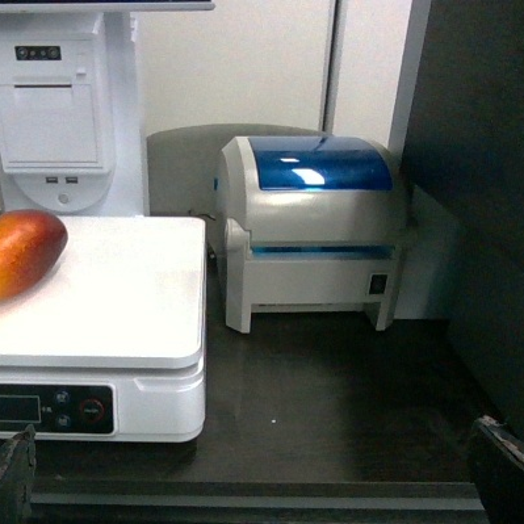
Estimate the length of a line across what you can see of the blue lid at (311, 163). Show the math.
Actual size ≈ 12.1 cm
Edge pixels: (256, 163), (385, 163)
Size in pixels = 385 - 256 = 129 px
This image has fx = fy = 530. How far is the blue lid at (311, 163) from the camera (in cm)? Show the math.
Depth = focal length · actual size / size in pixels = 530 · 12.1 / 129 = 49.7 cm
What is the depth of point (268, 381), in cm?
47.9
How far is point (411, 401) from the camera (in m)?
0.454
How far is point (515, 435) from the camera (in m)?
0.417
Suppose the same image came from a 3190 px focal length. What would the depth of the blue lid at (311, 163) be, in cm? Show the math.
Depth = focal length · actual size / size in pixels = 3190 · 12.1 / 129 = 299.2 cm
